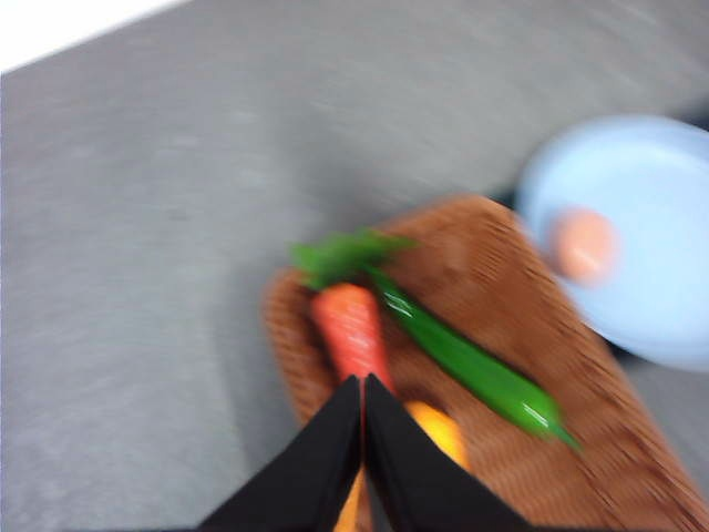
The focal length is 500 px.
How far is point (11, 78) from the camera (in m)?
0.606
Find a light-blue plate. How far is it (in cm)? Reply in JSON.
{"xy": [634, 169], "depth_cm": 44.3}
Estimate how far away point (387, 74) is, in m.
0.531
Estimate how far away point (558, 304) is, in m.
0.340
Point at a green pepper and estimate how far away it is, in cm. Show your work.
Position in the image: (511, 394)
Opposite edges: (382, 299), (578, 444)
Size in pixels = √((578 − 382)² + (444 − 299)²) = 244 px
Physical size ≈ 16.6 cm
Depth = focal length × physical size / size in pixels = 500 × 16.6 / 244 = 34.0 cm
